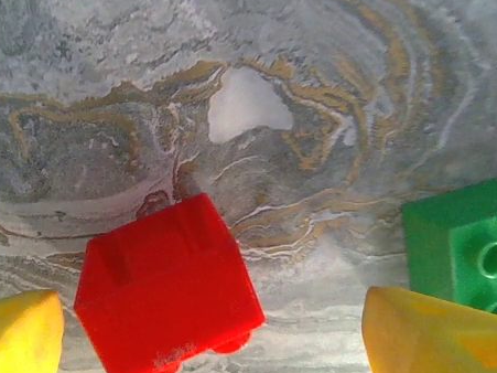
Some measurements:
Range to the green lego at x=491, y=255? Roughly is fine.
Around 10cm
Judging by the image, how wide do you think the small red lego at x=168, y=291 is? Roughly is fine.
Around 3cm
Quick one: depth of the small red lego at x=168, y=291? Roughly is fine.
Around 8cm
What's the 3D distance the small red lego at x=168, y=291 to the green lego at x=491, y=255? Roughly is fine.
Around 8cm
